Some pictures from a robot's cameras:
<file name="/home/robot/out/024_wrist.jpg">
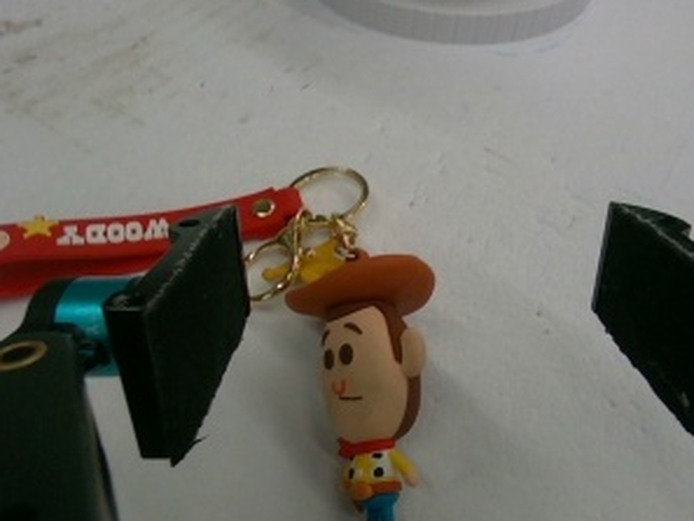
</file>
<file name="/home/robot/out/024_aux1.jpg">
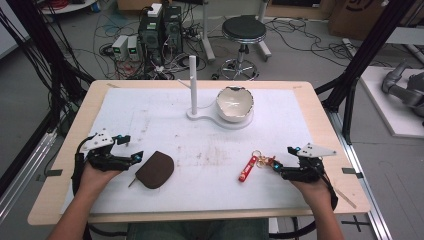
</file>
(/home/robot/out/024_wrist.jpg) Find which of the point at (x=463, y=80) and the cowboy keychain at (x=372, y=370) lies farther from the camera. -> point at (x=463, y=80)
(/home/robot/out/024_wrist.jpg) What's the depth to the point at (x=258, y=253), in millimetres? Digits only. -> 167
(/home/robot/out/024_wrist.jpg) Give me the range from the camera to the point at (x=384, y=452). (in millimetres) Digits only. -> 122
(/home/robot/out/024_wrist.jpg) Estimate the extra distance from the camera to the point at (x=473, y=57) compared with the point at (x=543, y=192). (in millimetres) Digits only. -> 54
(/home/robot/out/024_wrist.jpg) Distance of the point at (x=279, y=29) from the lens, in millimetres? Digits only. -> 251
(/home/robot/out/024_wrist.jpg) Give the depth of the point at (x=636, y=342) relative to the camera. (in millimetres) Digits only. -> 94
